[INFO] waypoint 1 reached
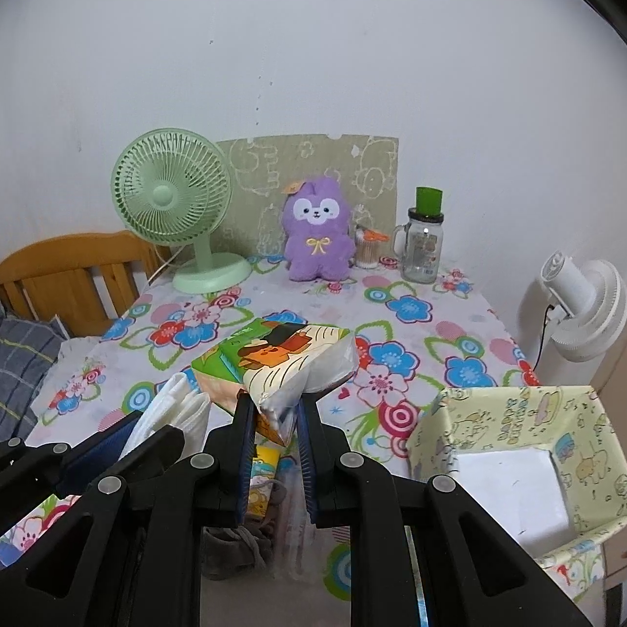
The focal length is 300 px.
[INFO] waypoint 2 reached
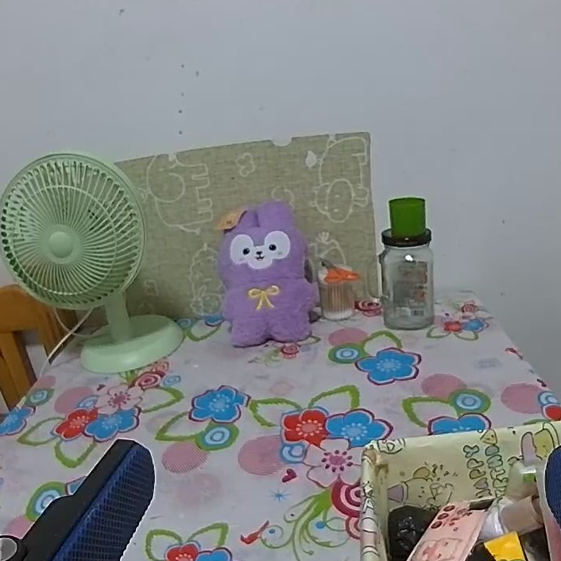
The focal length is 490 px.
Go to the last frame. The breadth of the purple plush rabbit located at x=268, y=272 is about 5 inches.
